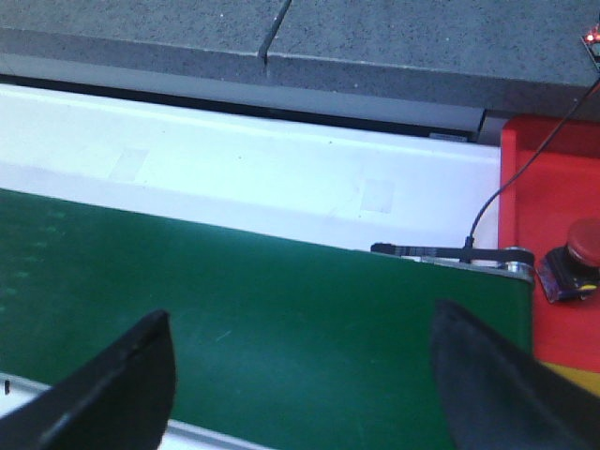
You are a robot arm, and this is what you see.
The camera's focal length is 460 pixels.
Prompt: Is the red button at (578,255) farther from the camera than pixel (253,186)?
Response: No.

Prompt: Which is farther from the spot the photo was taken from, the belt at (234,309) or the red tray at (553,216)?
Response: red tray

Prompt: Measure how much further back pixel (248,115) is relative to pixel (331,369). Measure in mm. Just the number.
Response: 245

